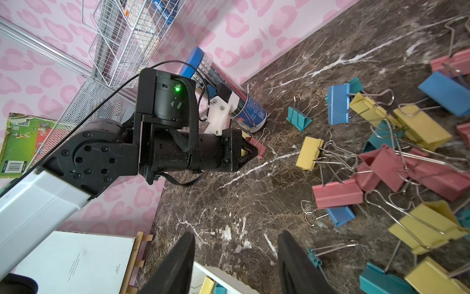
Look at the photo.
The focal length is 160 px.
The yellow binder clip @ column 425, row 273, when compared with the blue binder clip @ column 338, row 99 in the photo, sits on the right.
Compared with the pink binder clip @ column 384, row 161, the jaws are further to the left in the image.
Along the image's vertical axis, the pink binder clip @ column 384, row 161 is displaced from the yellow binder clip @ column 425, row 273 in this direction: up.
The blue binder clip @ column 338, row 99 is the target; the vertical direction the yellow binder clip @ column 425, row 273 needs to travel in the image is up.
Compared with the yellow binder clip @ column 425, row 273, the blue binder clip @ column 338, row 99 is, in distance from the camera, farther.
